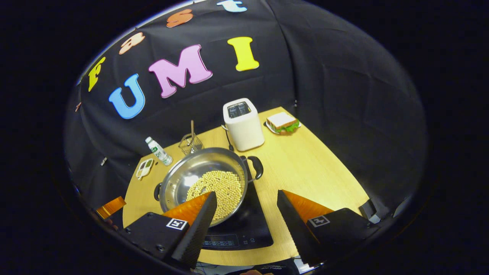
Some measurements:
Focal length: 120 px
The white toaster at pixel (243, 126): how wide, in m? 0.120 m
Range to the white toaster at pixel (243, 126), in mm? 425 mm
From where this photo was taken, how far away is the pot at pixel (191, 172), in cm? 38.4 cm
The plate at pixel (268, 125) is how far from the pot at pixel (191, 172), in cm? 41.6 cm
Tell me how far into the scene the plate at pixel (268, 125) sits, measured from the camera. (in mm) 584 mm
